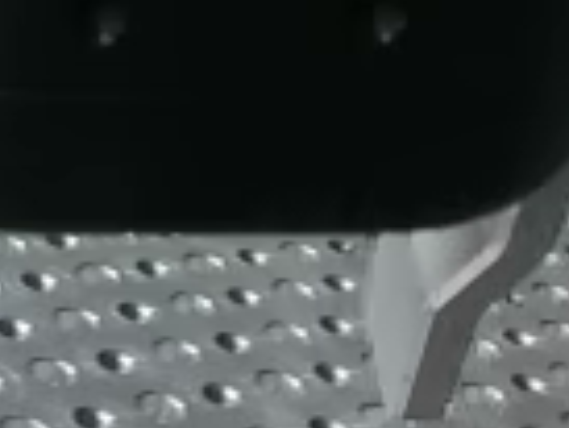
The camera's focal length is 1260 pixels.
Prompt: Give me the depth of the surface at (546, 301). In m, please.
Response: 0.308

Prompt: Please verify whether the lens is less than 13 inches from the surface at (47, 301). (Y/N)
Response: Y

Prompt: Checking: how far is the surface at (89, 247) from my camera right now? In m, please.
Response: 0.262

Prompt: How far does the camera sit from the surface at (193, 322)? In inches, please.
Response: 9.8

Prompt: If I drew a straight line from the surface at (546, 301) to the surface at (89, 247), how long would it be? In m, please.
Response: 0.111

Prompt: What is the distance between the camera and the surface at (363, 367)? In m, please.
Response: 0.253

